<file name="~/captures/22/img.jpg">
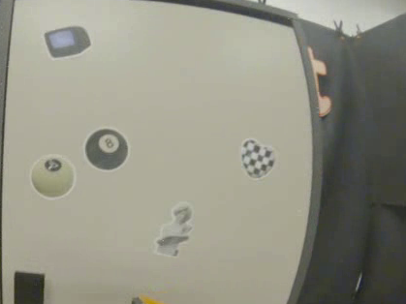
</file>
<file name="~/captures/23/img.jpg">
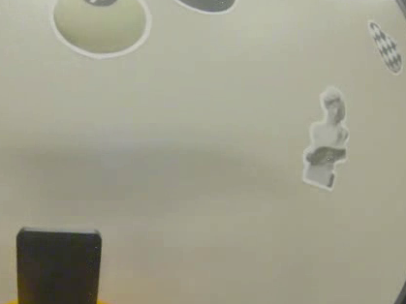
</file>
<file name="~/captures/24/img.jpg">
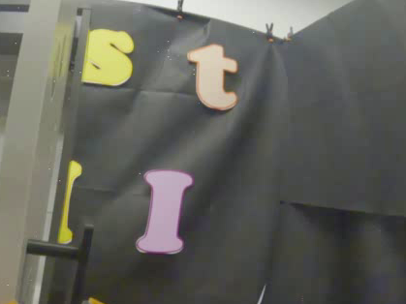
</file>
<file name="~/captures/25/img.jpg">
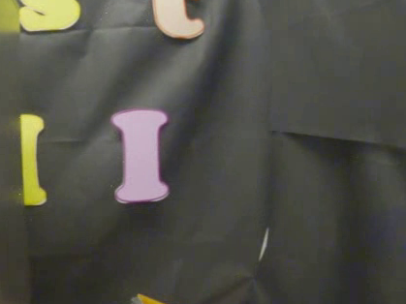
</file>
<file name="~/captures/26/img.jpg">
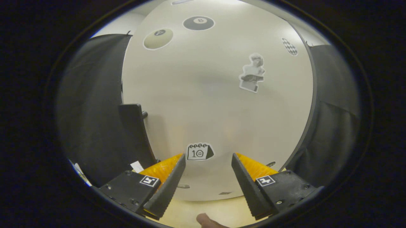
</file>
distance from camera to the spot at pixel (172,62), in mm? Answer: about 154 millimeters
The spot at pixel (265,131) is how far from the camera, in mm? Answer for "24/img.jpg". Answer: about 1145 millimeters
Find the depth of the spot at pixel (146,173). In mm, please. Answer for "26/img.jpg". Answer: about 76 millimeters
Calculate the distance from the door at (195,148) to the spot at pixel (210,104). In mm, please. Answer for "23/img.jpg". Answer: about 30 millimeters
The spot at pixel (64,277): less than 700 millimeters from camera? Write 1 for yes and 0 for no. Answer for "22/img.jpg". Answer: 1
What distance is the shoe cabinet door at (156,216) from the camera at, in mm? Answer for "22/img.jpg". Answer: about 320 millimeters
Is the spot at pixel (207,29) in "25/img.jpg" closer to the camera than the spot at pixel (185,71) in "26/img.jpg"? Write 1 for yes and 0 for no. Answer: 0
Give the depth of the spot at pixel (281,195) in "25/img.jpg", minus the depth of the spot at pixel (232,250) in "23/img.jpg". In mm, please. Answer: 797 millimeters
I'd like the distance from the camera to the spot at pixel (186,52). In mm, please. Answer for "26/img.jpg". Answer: about 148 millimeters
